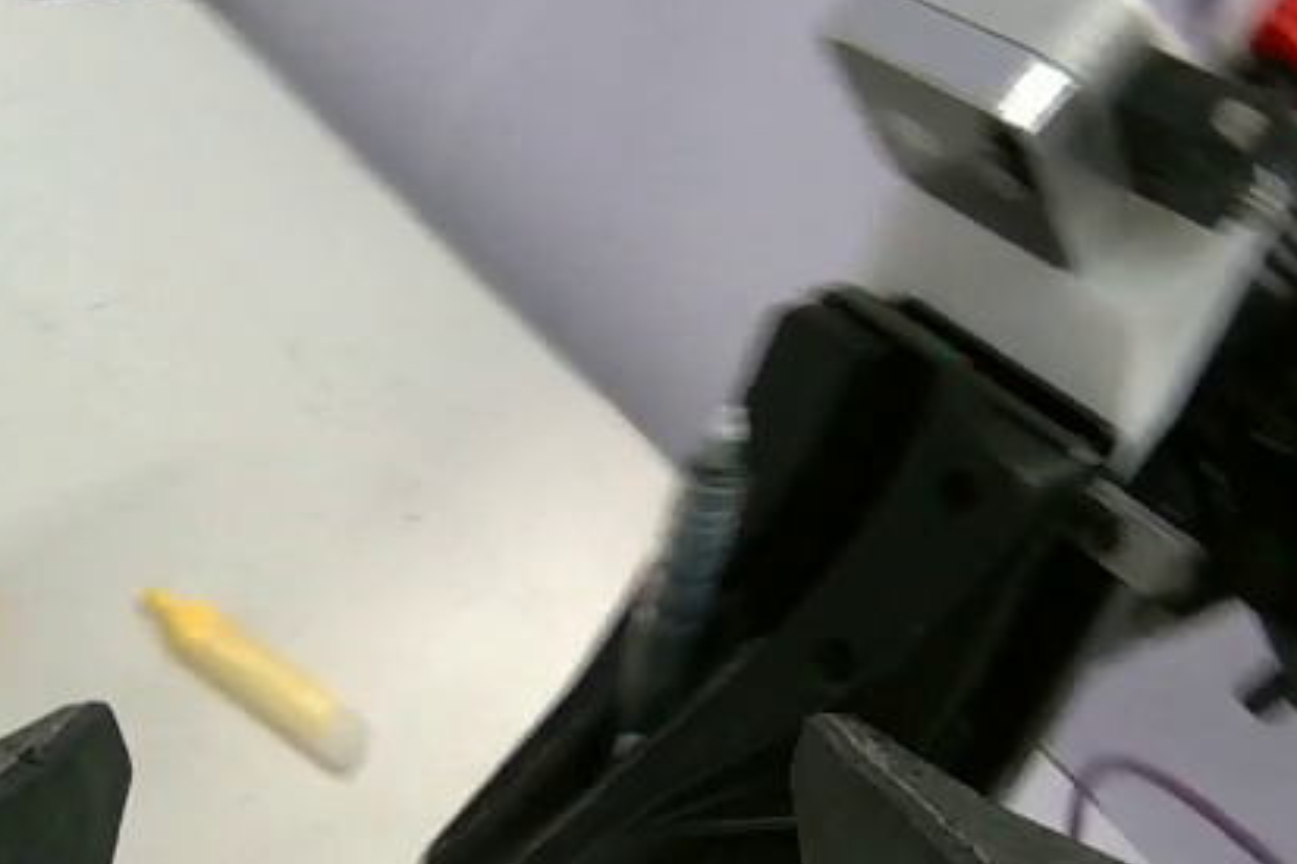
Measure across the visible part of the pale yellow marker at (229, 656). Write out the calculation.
True span ≈ 10.6 cm
Edge pixels: (146, 594), (362, 756)
Apparent span = √((362 − 146)² + (756 − 594)²) = 270 px
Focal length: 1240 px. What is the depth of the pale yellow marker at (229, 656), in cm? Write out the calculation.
Distance = focal length × true span ÷ apparent span = 1240 × 10.6 ÷ 270 = 48.7 cm
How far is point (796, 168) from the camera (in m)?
0.68
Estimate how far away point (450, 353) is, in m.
0.69
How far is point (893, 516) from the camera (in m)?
0.19
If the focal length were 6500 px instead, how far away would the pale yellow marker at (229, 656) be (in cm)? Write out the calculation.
Distance = focal length × true span ÷ apparent span = 6500 × 10.6 ÷ 270 = 255.2 cm
